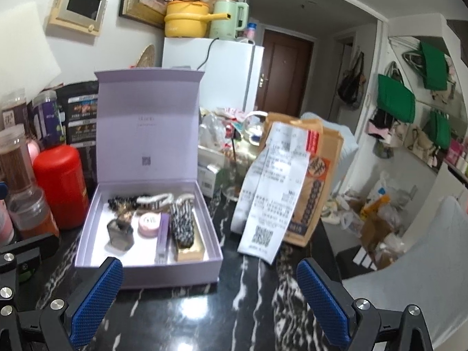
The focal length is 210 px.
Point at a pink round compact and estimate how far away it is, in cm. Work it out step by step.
Position in the image: (150, 224)
Endpoints: (147, 238), (150, 212)
Size in the image = sqrt((150 - 147)**2 + (238 - 212)**2) = 26 px
Real size ~ 5.1 cm
Distance from the camera = focal length * real size / size in the image = 210 * 5.1 / 26 = 41.2 cm
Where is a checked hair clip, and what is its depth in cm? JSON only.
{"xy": [183, 225], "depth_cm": 34.0}
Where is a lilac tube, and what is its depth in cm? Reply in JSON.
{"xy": [163, 238], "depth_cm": 32.5}
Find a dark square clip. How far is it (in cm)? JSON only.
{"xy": [119, 233], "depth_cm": 34.3}
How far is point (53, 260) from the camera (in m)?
0.301
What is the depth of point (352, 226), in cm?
161.3
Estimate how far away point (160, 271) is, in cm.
28.6
